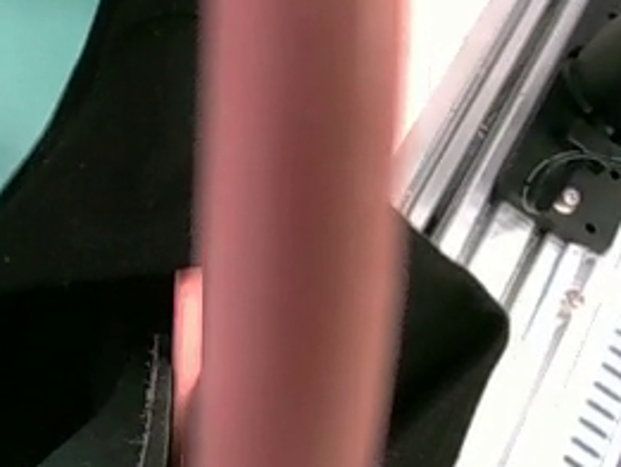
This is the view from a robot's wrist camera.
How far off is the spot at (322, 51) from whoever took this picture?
4.9 cm.
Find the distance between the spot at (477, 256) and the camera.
49.4 cm.
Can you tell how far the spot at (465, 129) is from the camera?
52.6 cm.
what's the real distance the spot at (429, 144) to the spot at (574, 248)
9.5 cm.
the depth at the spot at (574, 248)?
51.5 cm.
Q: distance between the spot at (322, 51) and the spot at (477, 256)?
45.3 cm.
